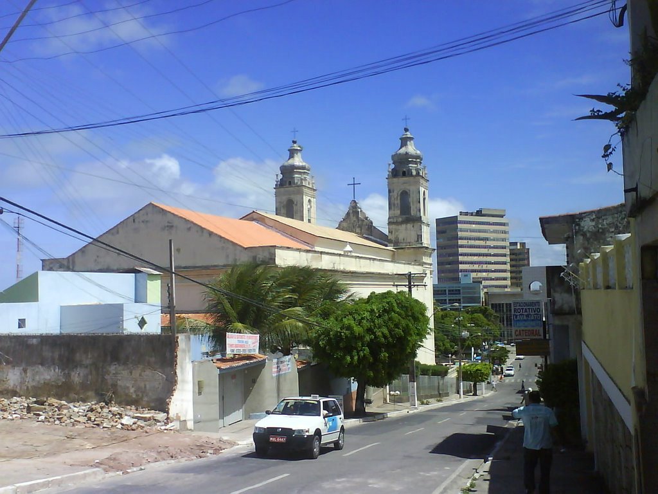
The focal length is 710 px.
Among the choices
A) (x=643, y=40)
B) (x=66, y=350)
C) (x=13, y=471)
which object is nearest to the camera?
(x=643, y=40)

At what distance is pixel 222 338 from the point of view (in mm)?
29828

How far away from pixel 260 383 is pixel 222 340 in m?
3.85

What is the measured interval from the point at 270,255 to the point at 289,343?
33.9 feet

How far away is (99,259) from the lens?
45.3 m

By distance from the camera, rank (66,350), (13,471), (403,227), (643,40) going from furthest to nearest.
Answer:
(403,227) → (66,350) → (13,471) → (643,40)

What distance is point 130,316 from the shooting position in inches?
1227

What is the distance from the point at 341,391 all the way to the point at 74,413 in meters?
18.3

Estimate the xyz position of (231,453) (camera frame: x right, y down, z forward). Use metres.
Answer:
(-2.36, 4.98, 17.17)

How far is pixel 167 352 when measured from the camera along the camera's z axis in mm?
19672

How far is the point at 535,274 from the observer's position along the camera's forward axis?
2684cm

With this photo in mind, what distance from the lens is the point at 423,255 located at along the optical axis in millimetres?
67375

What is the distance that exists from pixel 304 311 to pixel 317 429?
48.9 ft

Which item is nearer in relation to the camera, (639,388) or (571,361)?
(639,388)

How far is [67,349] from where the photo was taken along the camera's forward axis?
2094 centimetres

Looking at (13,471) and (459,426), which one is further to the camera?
(459,426)

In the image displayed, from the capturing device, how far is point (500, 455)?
53.0ft

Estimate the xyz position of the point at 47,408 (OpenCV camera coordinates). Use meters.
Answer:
(-7.87, 4.52, 19.91)

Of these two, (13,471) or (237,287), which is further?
(237,287)

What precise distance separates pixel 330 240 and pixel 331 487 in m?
43.8

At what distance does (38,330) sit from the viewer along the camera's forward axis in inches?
1197

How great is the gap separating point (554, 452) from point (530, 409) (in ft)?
22.6

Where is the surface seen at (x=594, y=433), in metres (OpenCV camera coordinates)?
(4.83, 3.40, 12.98)
